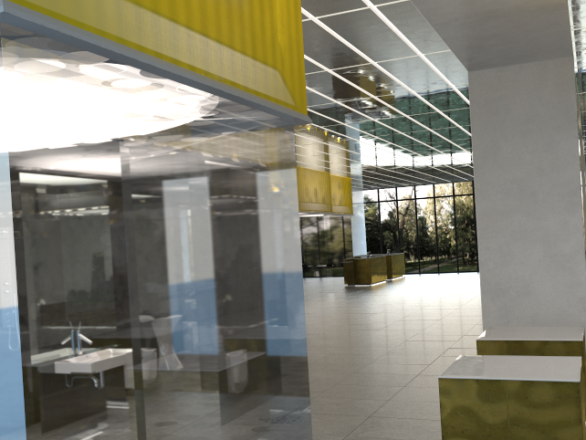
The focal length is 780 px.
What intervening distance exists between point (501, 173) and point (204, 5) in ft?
29.3

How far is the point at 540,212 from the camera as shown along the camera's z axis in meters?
13.8

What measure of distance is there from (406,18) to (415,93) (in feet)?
22.9

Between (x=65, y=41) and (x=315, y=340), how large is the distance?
55.1ft

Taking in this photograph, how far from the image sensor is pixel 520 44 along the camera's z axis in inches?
491

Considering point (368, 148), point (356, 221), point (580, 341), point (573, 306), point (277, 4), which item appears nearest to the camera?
point (277, 4)

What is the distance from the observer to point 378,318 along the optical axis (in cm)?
2584

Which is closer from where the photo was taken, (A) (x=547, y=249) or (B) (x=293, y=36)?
(B) (x=293, y=36)

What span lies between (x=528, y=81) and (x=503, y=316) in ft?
12.9

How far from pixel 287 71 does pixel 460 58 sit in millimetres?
5893

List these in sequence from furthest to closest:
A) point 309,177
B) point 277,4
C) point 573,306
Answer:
1. point 309,177
2. point 573,306
3. point 277,4

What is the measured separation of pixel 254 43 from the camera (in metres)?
7.12

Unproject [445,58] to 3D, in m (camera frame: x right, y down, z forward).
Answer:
(2.81, -3.02, 15.54)

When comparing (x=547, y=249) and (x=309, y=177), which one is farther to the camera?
(x=309, y=177)

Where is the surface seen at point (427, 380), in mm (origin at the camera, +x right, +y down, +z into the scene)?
(2348, 2885, 14459)

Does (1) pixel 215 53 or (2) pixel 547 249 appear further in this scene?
(2) pixel 547 249

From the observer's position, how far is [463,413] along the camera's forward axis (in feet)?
26.9

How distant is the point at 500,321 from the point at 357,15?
5755 mm

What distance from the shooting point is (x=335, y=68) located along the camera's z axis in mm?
15578

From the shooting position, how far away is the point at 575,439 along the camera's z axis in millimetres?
7859

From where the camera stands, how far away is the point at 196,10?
603 cm

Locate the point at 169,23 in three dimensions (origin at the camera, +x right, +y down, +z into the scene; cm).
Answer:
(-89, -141, 558)

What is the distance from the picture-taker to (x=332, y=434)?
1056 cm
